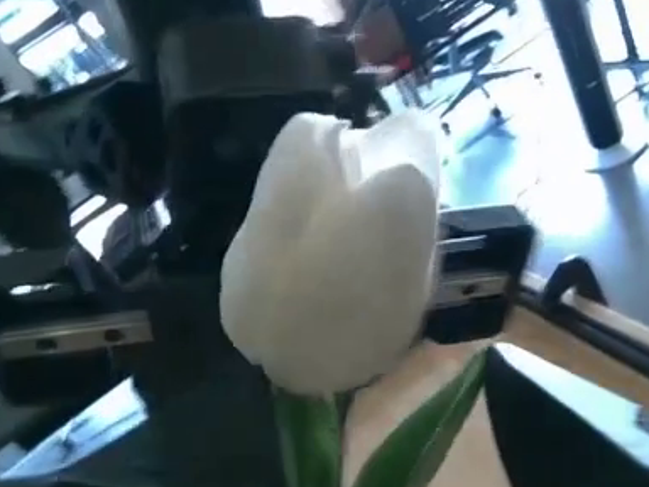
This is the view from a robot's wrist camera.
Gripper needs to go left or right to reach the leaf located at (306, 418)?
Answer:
Left
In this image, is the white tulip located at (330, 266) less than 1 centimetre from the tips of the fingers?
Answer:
No
